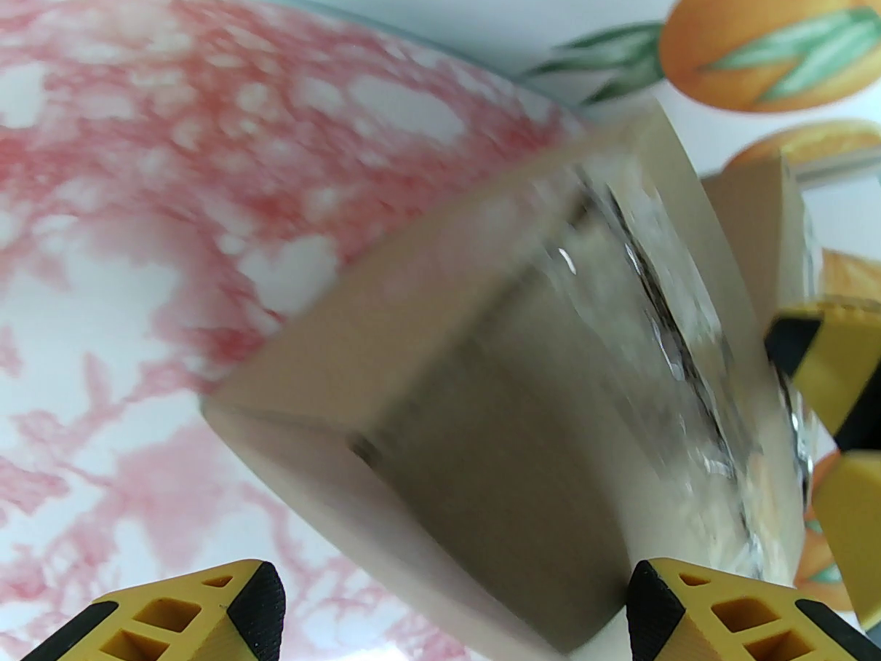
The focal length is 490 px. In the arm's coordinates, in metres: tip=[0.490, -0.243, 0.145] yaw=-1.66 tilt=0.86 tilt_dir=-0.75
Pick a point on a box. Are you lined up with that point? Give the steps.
Box: pixel (510, 424)
Where the gripper would land, going straight down: (427, 574)
Gap right in the picture ≈ 0.000 m
Gap up in the picture ≈ 0.030 m
Picture right, in the arm's axes = (cos(yaw), sin(yaw)) = (cos(-1.66), sin(-1.66)) = (-0.089, -0.996)
Picture up, in the arm's axes = (-sin(yaw), cos(yaw)) = (0.996, -0.089)
Move = gap right · picture right + gap up · picture up = 0.000 · (-0.089, -0.996) + 0.030 · (0.996, -0.089) = (0.030, -0.003) m
Target = tip + move = (0.490, -0.243) + (0.030, -0.003) = (0.520, -0.246) m
Distance to move = √(0.030² + (-0.003)²) = 0.030 m
Lined up (within 0.02 m)? 0.030 ≥ 0.02, so no
